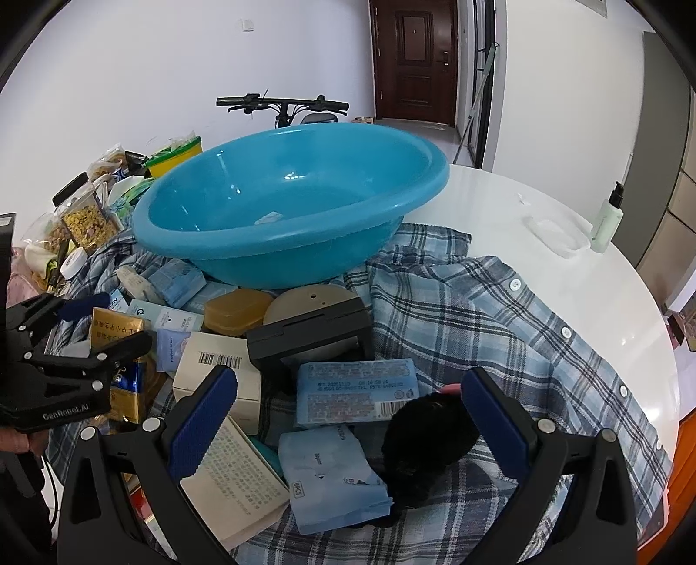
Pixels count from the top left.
Given the surface at [238, 416] and the surface at [460, 268], the farther one from the lens is the surface at [460, 268].
The camera sees the surface at [364, 168] at a depth of 34 cm.
Comparing the surface at [291, 435] and the surface at [261, 91], the more distant object is the surface at [261, 91].
